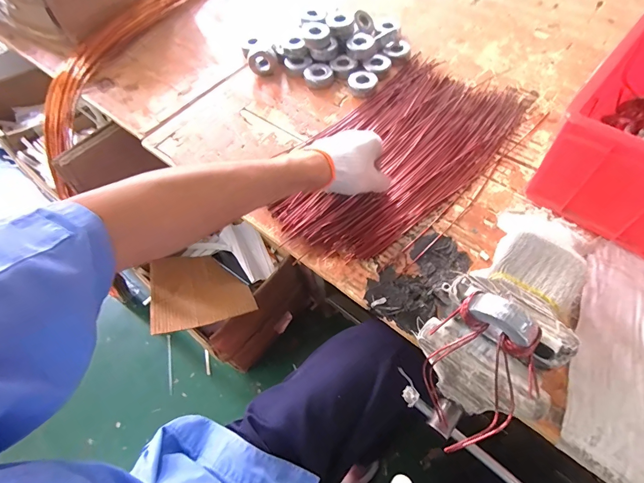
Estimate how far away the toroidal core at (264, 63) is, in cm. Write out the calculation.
Edges: (247, 63), (278, 63)
Real span ≈ 5.9 cm
Apparent span = 278 - 247 = 31 px
Focal length ≈ 370 px
Depth = focal length * real span / apparent span = 370 * 5.9 / 31 = 70.4 cm
